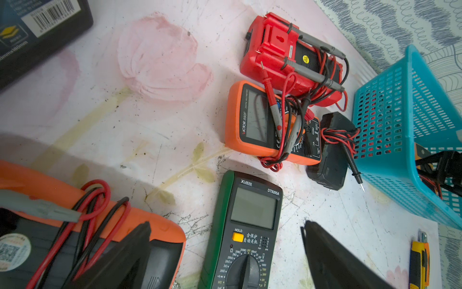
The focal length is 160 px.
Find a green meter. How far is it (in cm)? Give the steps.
Location: (249, 202)
Endpoints: (211, 228), (274, 241)
Size in pixels = √((274 - 211)² + (241 - 228)²) = 64 px
Real size ≈ 8.2 cm
Distance from the camera = focal length × real size / size in pixels = 160 × 8.2 / 64 = 20.5 cm
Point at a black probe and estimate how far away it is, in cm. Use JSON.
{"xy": [356, 174], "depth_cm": 26.0}
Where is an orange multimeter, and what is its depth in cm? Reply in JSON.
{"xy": [251, 136], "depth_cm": 18.9}
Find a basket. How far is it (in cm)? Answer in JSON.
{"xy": [405, 111], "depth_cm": 25.7}
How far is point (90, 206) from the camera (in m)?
0.120
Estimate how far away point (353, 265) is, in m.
0.064
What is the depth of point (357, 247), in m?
0.314
